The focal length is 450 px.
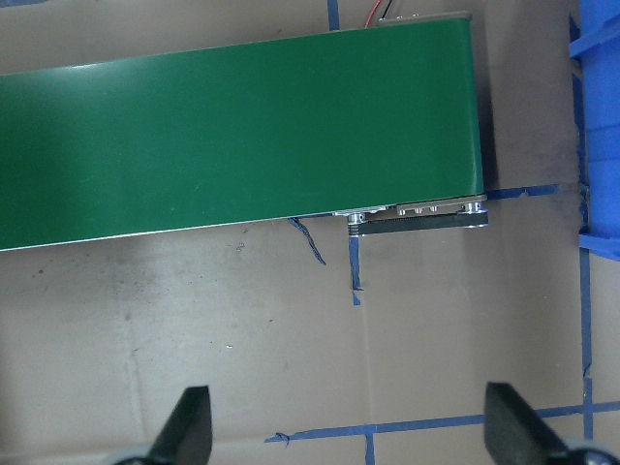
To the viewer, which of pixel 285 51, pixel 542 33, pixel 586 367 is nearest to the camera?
pixel 285 51

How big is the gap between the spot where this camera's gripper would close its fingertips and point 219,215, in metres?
0.26

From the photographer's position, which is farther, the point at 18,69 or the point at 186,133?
the point at 18,69

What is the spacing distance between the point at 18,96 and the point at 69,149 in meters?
0.06

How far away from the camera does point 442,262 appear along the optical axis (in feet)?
1.54

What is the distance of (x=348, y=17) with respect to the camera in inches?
17.48

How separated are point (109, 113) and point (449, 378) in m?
0.42

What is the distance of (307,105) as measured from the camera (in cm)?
38.4

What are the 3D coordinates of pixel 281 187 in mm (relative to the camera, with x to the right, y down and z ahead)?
(-30, -37, 390)

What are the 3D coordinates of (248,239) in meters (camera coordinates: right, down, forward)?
(-0.070, 0.011, 0.468)

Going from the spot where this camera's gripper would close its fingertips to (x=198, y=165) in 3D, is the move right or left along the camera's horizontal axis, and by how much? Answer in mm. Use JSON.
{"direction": "left", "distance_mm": 113}

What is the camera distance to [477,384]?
1.580 feet

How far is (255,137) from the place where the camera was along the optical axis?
38.7 cm

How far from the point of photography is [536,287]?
1.544 feet

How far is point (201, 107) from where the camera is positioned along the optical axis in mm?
385

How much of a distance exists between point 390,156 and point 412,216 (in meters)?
0.06

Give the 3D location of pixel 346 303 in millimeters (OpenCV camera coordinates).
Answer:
(32, 79, 474)

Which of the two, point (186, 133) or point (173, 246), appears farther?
point (173, 246)

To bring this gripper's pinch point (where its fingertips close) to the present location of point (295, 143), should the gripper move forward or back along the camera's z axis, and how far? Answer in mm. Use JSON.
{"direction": "forward", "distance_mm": 228}

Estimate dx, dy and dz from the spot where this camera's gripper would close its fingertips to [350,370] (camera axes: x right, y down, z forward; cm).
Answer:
(2.6, 9.2, 32.2)

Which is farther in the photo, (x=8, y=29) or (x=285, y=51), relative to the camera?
(x=8, y=29)

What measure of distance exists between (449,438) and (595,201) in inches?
11.46

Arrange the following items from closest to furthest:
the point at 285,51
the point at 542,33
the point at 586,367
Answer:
the point at 285,51, the point at 542,33, the point at 586,367

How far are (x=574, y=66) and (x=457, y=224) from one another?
0.22m

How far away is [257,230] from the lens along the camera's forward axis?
0.47 meters

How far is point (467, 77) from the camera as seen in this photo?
0.38m

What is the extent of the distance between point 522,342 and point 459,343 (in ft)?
0.22
